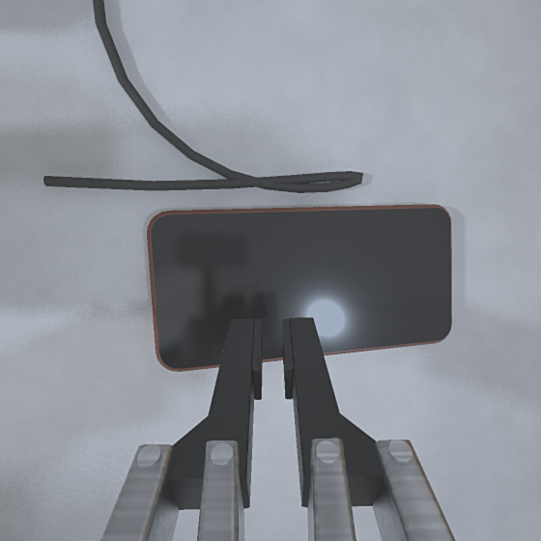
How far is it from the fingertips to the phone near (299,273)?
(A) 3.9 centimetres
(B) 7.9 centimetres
A
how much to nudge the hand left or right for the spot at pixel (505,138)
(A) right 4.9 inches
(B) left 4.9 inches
A
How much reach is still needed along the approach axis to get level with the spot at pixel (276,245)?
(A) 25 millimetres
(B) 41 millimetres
B
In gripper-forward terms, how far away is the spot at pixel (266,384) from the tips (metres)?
0.016 metres.
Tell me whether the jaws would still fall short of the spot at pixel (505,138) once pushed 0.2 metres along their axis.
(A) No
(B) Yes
A
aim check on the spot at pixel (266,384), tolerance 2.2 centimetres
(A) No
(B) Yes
A
